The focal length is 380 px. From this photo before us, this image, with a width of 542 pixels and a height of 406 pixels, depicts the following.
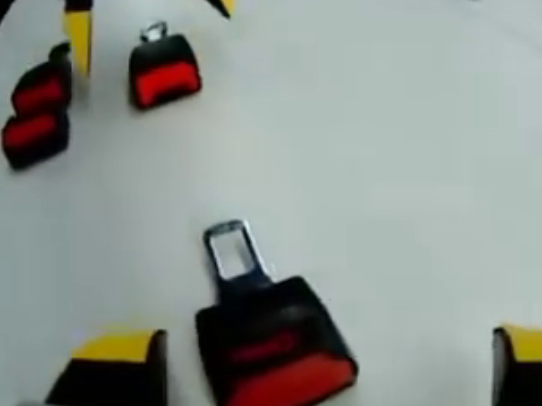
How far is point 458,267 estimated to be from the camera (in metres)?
0.156

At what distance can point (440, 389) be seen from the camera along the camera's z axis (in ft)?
0.405

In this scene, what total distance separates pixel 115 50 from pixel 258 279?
0.296 meters

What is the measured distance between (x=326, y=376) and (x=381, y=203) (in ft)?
0.321

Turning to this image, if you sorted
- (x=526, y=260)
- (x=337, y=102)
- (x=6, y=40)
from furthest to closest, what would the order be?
(x=6, y=40) → (x=337, y=102) → (x=526, y=260)

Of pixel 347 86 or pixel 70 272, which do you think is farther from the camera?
pixel 347 86

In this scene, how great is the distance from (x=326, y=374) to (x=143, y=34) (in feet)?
1.133

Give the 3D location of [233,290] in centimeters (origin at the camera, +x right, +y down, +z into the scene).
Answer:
(-1.4, 3.3, 13.7)

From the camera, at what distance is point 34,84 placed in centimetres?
24.6

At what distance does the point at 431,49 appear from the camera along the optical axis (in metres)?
0.280

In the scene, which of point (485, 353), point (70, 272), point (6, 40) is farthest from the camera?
point (6, 40)

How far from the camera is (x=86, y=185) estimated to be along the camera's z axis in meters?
0.212

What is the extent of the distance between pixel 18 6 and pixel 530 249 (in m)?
0.860

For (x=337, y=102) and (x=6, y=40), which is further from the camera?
(x=6, y=40)

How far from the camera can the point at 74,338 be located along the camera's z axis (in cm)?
15.0

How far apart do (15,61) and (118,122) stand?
263 millimetres

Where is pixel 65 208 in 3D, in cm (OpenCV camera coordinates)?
(-12.3, 0.6, 20.2)

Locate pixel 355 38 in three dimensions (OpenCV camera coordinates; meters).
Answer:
(0.071, -0.142, 0.298)

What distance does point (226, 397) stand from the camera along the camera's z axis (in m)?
0.112

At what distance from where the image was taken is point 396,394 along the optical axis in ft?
0.411

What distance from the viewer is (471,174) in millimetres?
189

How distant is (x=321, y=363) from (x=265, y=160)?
0.125 metres
